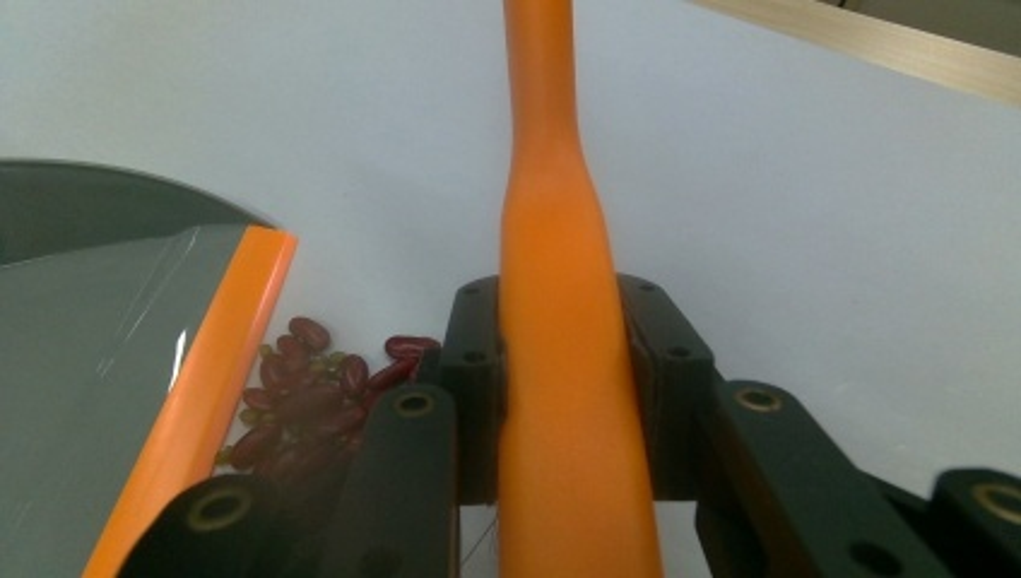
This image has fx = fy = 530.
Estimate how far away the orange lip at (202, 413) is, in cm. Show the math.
Physical size ≈ 2.0 cm
Edge pixels: (167, 396), (228, 425)
Size in the image = √((228 − 167)² + (425 − 396)²) = 68 px
Depth = focal length × physical size / size in the image = 530 × 2.0 / 68 = 15.6 cm
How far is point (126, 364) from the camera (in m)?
0.16
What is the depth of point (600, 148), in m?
0.22
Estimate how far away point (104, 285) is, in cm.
17.5
